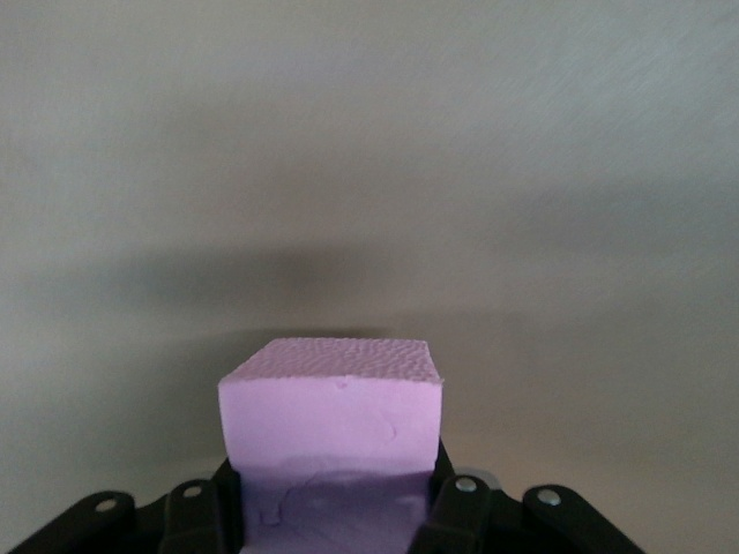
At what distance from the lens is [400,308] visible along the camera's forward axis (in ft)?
0.741

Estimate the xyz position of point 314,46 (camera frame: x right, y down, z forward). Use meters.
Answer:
(-0.026, -0.105, 0.202)

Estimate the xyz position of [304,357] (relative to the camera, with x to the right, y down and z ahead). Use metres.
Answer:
(-0.021, 0.024, 0.138)

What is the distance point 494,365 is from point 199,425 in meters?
0.167

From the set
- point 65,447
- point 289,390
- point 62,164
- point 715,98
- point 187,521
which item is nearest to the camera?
point 187,521

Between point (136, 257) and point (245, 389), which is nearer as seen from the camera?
point (245, 389)

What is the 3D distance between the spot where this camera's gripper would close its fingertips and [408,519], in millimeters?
45

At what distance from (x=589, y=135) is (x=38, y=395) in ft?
1.067

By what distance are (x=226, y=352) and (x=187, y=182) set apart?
90 mm

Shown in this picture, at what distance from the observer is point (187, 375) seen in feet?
0.804

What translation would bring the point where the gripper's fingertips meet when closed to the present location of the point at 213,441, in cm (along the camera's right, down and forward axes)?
(-8.0, 3.3, 9.0)

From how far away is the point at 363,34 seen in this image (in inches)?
7.82

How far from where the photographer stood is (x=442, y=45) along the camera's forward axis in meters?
0.197

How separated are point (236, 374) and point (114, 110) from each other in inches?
6.57

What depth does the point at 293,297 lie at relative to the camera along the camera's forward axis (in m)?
0.229

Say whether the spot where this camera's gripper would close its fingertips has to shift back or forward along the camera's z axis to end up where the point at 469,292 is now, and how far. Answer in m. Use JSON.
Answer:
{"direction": "forward", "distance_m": 0.057}

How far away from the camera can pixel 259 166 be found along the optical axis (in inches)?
8.50

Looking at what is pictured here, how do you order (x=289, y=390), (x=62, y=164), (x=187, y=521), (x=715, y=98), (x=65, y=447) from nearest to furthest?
1. (x=187, y=521)
2. (x=289, y=390)
3. (x=715, y=98)
4. (x=62, y=164)
5. (x=65, y=447)

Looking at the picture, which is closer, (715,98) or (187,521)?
(187,521)

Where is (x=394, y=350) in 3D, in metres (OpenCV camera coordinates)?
(0.007, 0.024, 0.148)

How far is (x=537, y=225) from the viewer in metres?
0.211

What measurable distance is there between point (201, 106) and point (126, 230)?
0.075 m

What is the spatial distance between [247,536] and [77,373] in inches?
7.18

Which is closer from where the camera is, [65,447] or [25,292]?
[25,292]

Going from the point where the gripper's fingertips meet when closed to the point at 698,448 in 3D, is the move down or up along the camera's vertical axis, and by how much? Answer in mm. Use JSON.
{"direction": "down", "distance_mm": 28}

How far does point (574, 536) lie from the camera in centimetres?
9.3

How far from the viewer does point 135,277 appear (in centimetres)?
23.5
